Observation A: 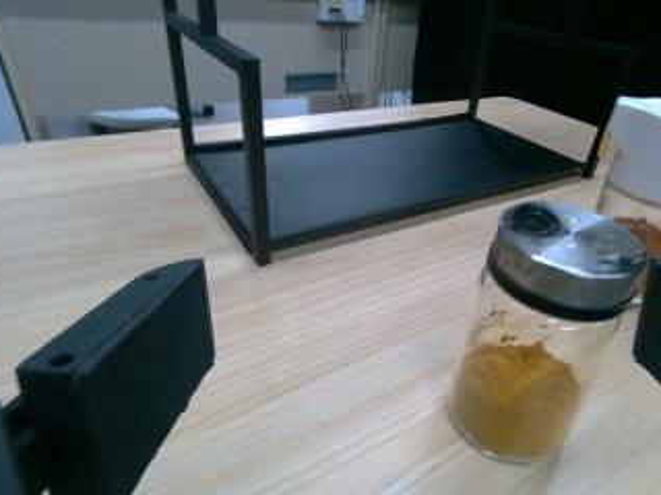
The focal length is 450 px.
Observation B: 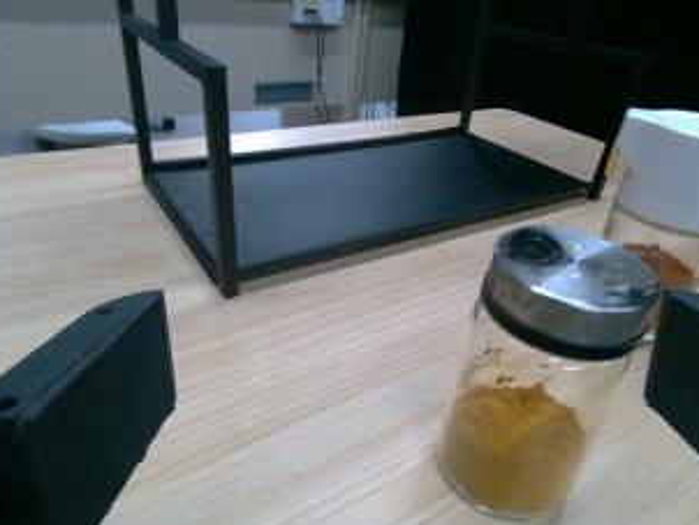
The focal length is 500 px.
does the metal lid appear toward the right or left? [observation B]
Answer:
right
